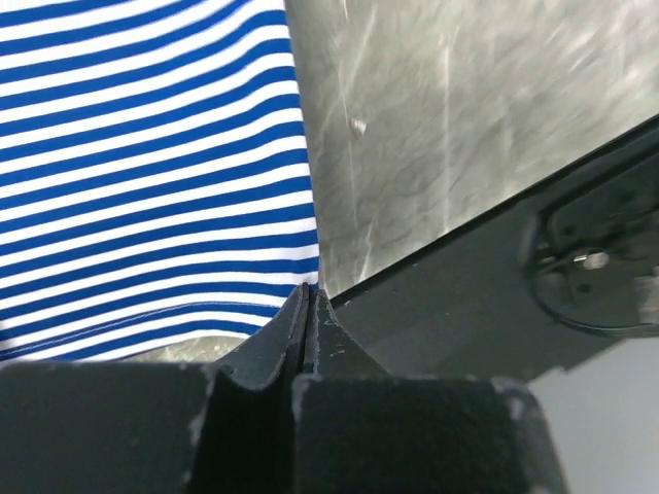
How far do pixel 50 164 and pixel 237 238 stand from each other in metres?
0.085

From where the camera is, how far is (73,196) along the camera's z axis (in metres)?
0.178

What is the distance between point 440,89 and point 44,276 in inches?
8.23

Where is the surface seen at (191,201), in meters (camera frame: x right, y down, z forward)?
(-0.064, -0.023, 0.187)

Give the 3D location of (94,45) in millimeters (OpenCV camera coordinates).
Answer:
(-97, -85, 165)

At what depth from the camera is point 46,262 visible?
18.3 cm

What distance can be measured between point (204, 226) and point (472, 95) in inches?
5.86

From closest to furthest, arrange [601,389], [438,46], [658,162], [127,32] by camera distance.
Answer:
1. [127,32]
2. [438,46]
3. [658,162]
4. [601,389]

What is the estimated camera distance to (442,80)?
0.652 ft

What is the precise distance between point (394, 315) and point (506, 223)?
0.081 metres

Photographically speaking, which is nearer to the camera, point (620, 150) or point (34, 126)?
point (34, 126)

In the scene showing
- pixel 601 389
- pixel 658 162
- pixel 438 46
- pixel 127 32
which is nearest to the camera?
pixel 127 32

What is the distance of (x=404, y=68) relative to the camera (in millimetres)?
194

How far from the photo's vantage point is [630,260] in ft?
0.786

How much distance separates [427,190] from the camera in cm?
21.3

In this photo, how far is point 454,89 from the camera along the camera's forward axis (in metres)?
0.201

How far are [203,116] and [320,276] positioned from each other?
0.316 ft

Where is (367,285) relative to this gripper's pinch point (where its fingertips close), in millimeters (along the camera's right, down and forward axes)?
(27, 2, 71)

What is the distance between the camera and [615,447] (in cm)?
29.2

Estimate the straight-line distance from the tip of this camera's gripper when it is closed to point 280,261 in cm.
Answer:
5.4

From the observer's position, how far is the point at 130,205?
18.3cm

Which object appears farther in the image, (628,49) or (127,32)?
(628,49)

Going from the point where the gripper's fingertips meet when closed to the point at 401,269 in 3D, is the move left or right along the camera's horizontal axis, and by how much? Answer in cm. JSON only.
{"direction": "right", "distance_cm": 4.6}

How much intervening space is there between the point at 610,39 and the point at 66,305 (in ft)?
1.004

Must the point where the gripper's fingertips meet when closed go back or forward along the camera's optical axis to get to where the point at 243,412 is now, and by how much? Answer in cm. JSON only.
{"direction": "back", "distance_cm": 10.4}

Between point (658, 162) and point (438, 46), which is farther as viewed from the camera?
point (658, 162)

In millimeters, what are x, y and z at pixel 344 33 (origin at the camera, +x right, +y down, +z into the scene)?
(8, -100, 184)
